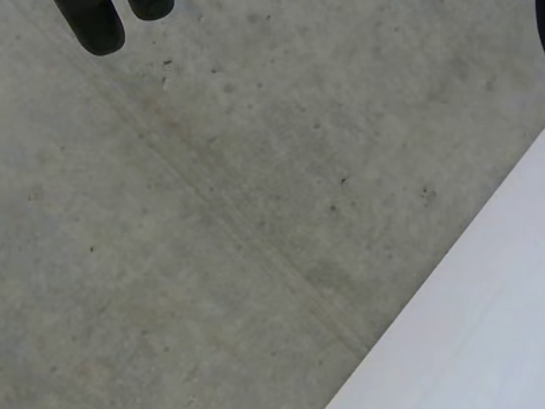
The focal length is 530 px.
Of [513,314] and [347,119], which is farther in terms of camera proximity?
[347,119]

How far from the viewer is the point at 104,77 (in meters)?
0.626

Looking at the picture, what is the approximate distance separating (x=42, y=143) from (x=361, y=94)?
397 mm

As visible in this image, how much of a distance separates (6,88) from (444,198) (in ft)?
1.823

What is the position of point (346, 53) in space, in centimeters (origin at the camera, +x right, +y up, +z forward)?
(10.1, 20.7, 70.6)

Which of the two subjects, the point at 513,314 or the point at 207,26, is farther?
the point at 207,26

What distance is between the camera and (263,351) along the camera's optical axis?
62.3 centimetres

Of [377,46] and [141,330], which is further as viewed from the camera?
[377,46]

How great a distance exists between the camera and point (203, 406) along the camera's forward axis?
59.9 centimetres

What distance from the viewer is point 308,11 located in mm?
703

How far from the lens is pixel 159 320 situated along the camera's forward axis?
1.973ft

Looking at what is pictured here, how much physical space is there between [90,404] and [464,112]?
599 millimetres

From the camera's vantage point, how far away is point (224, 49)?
0.667 m

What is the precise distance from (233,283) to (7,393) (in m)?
0.250

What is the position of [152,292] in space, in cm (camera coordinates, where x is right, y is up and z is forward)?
(-13.2, -9.7, 60.4)

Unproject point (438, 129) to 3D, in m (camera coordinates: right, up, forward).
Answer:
(0.232, 0.105, 0.722)

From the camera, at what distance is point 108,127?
61.9cm

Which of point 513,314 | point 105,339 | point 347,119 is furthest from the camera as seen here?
point 347,119

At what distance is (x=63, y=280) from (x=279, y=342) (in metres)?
0.248

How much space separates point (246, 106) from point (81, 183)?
214mm

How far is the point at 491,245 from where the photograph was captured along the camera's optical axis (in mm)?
600

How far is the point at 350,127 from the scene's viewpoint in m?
0.692

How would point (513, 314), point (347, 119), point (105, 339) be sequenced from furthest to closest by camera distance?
point (347, 119)
point (105, 339)
point (513, 314)
